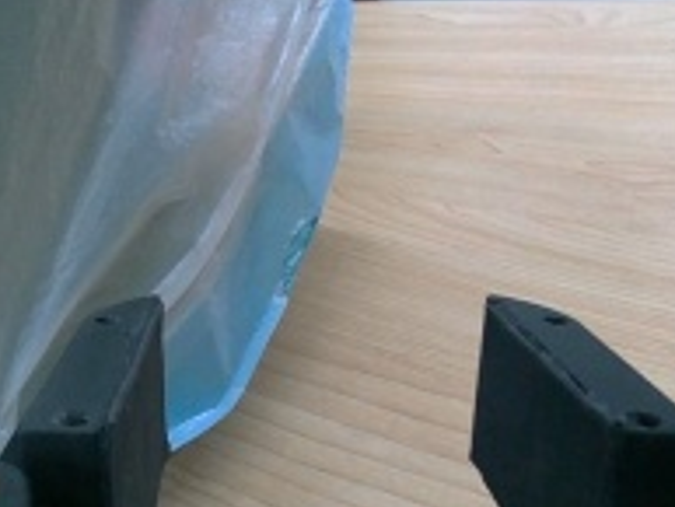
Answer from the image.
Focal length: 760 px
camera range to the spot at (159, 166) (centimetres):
17
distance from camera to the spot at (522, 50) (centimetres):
45
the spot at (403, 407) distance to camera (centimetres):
22
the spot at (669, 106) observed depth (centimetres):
36
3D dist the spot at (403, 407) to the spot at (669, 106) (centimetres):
22
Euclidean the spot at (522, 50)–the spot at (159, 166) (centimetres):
33
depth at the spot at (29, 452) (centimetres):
7
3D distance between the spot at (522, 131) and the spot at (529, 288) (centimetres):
12
